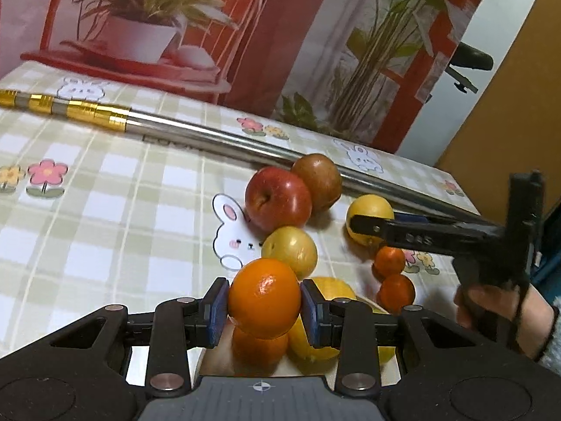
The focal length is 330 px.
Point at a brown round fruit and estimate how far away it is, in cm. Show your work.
Pixel: (315, 169)
Edges: (307, 155), (332, 204)
Size in the image = √((332 - 307)² + (204 - 155)²) = 55 px
Actual size ≈ 5.9 cm
Distance = focal length × actual size / size in the image = 330 × 5.9 / 55 = 35.4 cm
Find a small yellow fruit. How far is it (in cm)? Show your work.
Pixel: (288, 244)
Edges: (269, 235), (316, 264)
Size in the image = √((316 - 269)² + (264 - 235)²) = 55 px
Actual size ≈ 4.6 cm
Distance = focal length × actual size / size in the image = 330 × 4.6 / 55 = 27.6 cm
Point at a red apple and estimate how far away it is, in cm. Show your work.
Pixel: (276, 196)
Edges: (244, 204), (308, 191)
Size in the image = √((308 - 244)² + (204 - 191)²) = 65 px
Actual size ≈ 6.1 cm
Distance = focal length × actual size / size in the image = 330 × 6.1 / 65 = 31.0 cm
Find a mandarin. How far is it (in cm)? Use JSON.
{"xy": [264, 299], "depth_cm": 13.4}
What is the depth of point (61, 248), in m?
0.22
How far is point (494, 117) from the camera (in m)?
0.59
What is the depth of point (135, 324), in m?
0.09
